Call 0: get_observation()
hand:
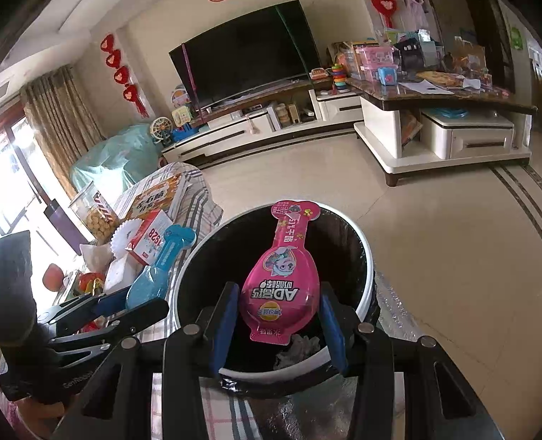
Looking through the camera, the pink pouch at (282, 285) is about 10.8cm away.
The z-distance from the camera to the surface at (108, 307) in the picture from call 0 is 14.6cm.
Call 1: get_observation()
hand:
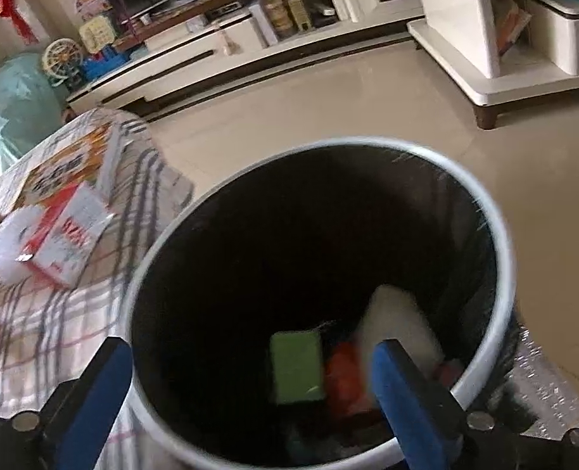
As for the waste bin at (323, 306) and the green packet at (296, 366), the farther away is the waste bin.
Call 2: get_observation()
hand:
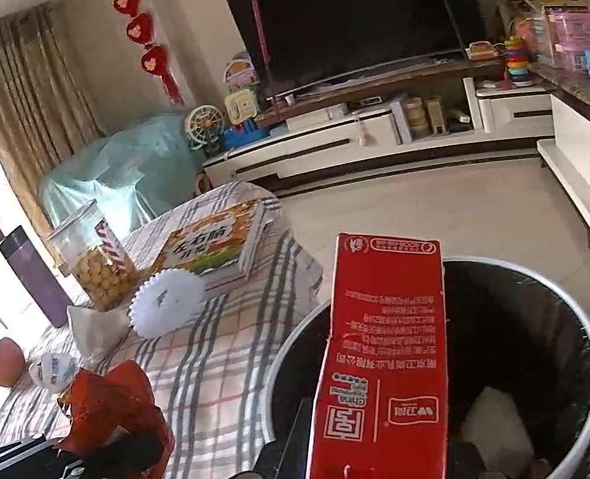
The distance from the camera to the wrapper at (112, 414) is 14.6cm.
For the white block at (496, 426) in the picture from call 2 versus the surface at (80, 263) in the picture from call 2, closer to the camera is the white block at (496, 426) in the picture from call 2.
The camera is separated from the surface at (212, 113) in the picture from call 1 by 165.7cm.
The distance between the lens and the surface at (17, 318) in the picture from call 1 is 27.8cm.
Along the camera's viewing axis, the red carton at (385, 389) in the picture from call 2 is 7.8cm out.
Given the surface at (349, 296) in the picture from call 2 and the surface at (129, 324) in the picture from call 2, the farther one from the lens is the surface at (129, 324) in the picture from call 2.
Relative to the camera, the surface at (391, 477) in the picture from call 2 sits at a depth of 6.4cm.
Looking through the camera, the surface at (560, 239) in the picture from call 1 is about 66.6cm away.
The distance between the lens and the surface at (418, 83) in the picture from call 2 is 157.0cm.
